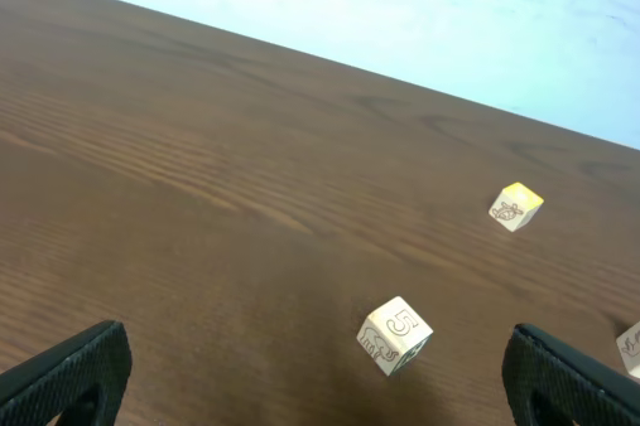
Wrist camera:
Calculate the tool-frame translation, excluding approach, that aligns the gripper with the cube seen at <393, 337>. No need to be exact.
To center the cube seen at <393, 337> on the tool axis, the gripper moves 2 inches right and 4 inches down.
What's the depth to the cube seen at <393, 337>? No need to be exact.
9 inches, roughly.
